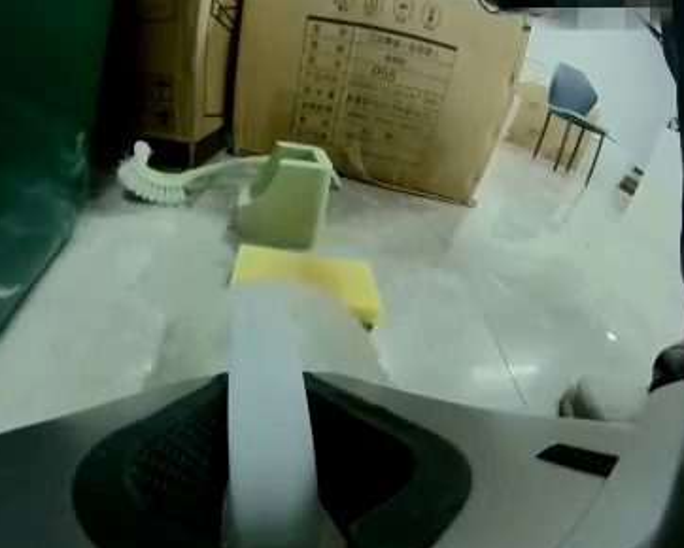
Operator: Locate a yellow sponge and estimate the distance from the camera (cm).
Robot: (x=318, y=271), 29.3 cm
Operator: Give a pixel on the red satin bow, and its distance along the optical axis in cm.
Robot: Red satin bow not visible.
